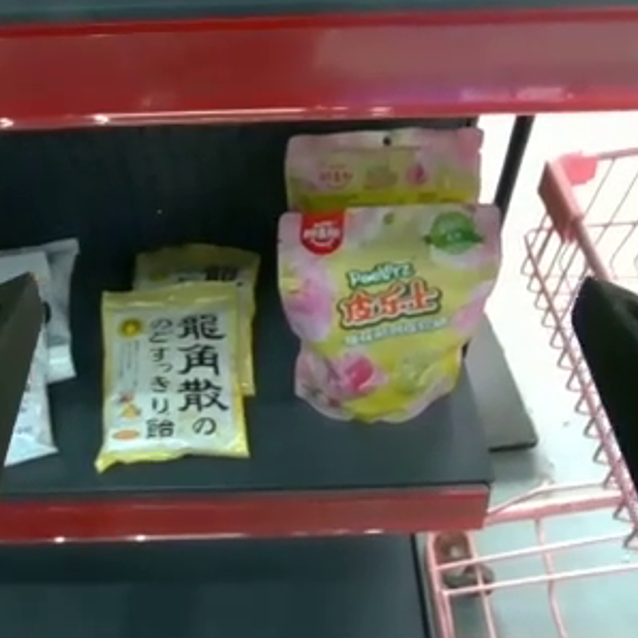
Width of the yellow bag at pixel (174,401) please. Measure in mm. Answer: About 117mm.
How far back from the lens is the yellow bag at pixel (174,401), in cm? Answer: About 62.4cm.
